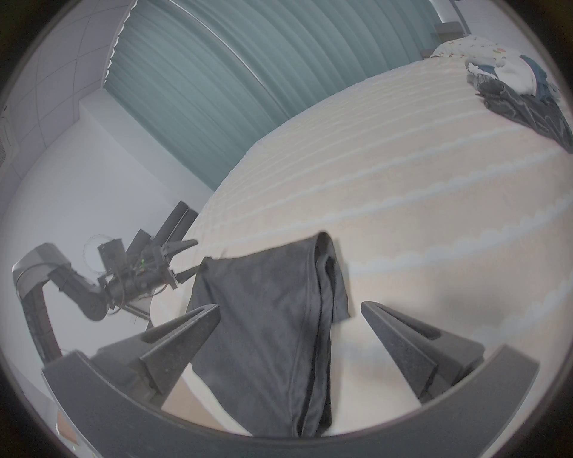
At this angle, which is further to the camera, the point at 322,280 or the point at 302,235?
the point at 302,235

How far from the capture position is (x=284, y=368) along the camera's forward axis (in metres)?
0.11

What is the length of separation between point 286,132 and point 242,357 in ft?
2.96

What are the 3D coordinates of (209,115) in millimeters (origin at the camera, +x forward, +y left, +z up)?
(1329, 833, 1234)

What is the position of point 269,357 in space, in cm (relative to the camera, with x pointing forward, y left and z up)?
(12.8, 1.7, -12.9)

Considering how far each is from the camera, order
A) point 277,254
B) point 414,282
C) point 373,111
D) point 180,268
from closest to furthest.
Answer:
point 414,282, point 277,254, point 373,111, point 180,268

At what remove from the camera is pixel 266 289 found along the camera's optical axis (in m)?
0.18

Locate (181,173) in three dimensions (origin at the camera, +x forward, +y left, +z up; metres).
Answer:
(1.937, 1.533, 0.824)

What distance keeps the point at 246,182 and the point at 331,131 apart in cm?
35.2

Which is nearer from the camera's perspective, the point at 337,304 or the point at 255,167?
the point at 337,304

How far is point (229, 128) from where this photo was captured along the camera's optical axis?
145.6 cm

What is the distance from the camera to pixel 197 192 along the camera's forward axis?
6.932 feet

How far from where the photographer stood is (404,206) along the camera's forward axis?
0.15 m

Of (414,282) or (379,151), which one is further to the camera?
(379,151)

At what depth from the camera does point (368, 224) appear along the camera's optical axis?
16.7 cm

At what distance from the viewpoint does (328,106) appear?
624 millimetres

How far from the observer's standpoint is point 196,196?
82.64 inches

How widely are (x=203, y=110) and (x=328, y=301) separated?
200.2 cm

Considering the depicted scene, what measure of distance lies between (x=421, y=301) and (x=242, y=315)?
0.20 m

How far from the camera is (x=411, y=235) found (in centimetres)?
12.8

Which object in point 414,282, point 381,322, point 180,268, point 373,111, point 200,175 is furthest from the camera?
point 200,175

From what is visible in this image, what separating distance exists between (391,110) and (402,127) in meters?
0.12

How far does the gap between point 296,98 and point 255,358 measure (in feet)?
5.36
